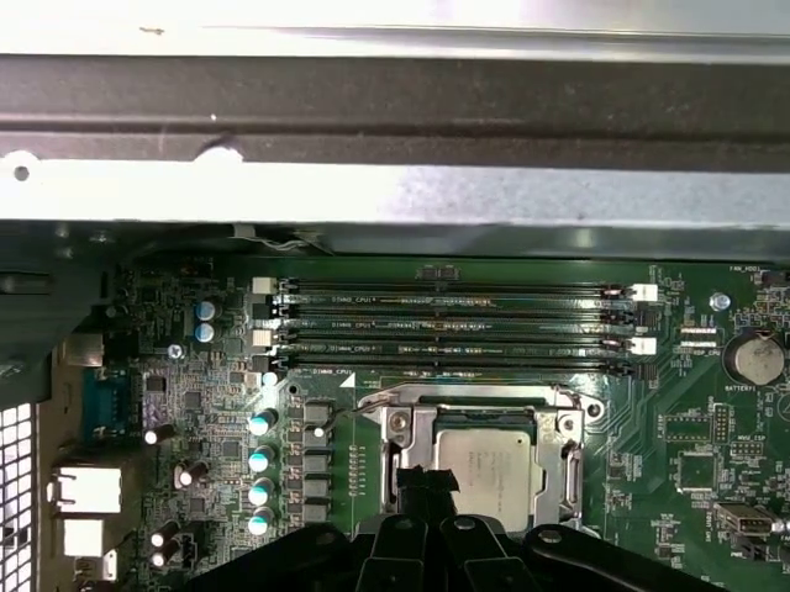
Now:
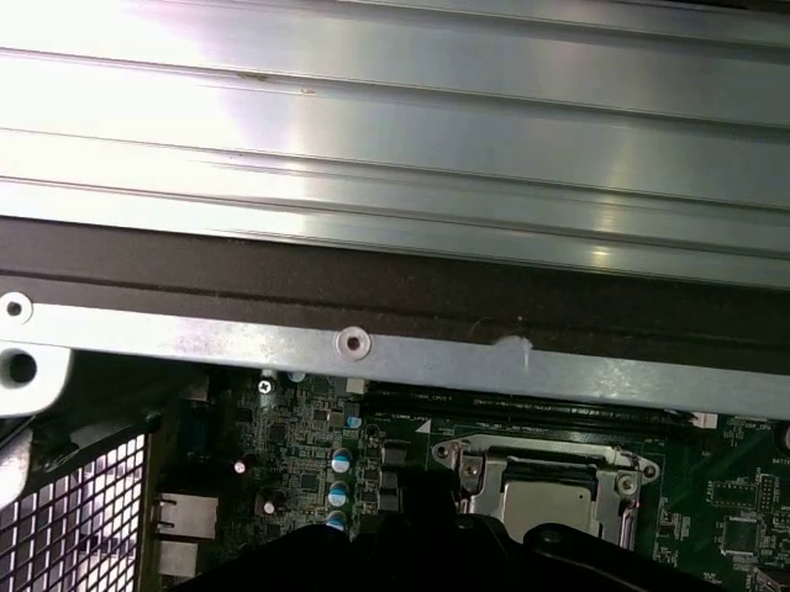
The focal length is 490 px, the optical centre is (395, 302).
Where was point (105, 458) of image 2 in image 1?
out of view
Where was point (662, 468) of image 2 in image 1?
[607, 405]
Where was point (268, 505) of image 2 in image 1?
[184, 475]
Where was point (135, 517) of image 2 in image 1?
[25, 494]
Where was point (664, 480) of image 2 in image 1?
[610, 418]
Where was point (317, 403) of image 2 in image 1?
[233, 365]
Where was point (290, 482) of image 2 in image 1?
[211, 451]
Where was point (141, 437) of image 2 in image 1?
[25, 407]
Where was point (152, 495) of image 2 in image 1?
[48, 470]
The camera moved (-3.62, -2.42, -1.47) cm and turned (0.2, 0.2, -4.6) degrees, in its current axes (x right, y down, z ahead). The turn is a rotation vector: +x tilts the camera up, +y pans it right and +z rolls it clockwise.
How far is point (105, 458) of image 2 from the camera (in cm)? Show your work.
In image 1: out of view, so can't triangulate
Depth by eye: about 15.8 cm
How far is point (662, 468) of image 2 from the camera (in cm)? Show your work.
In image 1: (607, 405)
Lens distortion: small
Corrected for the turn = (607, 405) rotated by (-0.2, -0.2, 4.6) degrees = (596, 423)
Shift in x = 596 - 662 = -66 px
Pixels from centre = 596 - 395 = 201 px
Depth = (focal length * move right - pixels from centre * move ahead) / shift = (490 * (-3.62) - 201 * (-1.47)) / (-66) = (-1773.8 - (-295.47)) / (-66) = -1478.33 / (-66) = 22.4 cm
